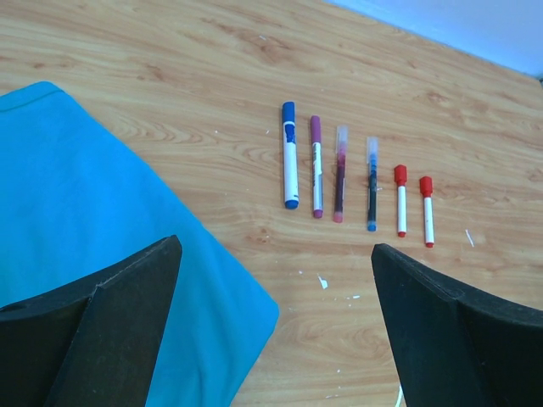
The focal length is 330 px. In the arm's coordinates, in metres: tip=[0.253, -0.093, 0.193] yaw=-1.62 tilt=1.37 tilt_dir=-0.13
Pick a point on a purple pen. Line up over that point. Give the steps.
Purple pen: at (316, 120)
Spot straight below the gripper: (210, 305)
Offset right in the image: about 0.112 m
Offset up in the image: about 0.246 m
Image right, in the arm's axes = (cos(yaw), sin(yaw)) = (cos(-1.62), sin(-1.62)) = (-0.049, -0.999)
Image up, in the arm's axes = (-sin(yaw), cos(yaw)) = (0.999, -0.049)
Move = offset right * image right + offset up * image up = 0.112 * (-0.049, -0.999) + 0.246 * (0.999, -0.049) = (0.240, -0.124) m
Target = tip + move = (0.253, -0.093) + (0.240, -0.124) = (0.493, -0.217) m
Distance to move = sqrt(0.240^2 + (-0.124)^2) = 0.270 m
Lined up already (within 0.02 m)? 0.270 >= 0.02, so no
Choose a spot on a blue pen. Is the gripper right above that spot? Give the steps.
Blue pen: at (289, 116)
Spot straight below the gripper: (210, 305)
Offset right in the image: about 0.074 m
Offset up in the image: about 0.237 m
Image right, in the arm's axes = (cos(yaw), sin(yaw)) = (cos(-1.62), sin(-1.62)) = (-0.049, -0.999)
Image up, in the arm's axes = (-sin(yaw), cos(yaw)) = (0.999, -0.049)
Move = offset right * image right + offset up * image up = 0.074 * (-0.049, -0.999) + 0.237 * (0.999, -0.049) = (0.233, -0.086) m
Target = tip + move = (0.253, -0.093) + (0.233, -0.086) = (0.486, -0.179) m
Distance to move = sqrt(0.233^2 + (-0.086)^2) = 0.248 m
Lined up (within 0.02 m)? 0.248 >= 0.02, so no
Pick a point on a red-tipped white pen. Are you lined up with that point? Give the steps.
Red-tipped white pen: at (427, 188)
Spot straight below the gripper: (210, 305)
Offset right in the image: about 0.286 m
Offset up in the image: about 0.187 m
Image right, in the arm's axes = (cos(yaw), sin(yaw)) = (cos(-1.62), sin(-1.62)) = (-0.049, -0.999)
Image up, in the arm's axes = (-sin(yaw), cos(yaw)) = (0.999, -0.049)
Move = offset right * image right + offset up * image up = 0.286 * (-0.049, -0.999) + 0.187 * (0.999, -0.049) = (0.173, -0.295) m
Target = tip + move = (0.253, -0.093) + (0.173, -0.295) = (0.426, -0.388) m
Distance to move = sqrt(0.173^2 + (-0.295)^2) = 0.342 m
Lined up (within 0.02 m)? 0.342 >= 0.02, so no
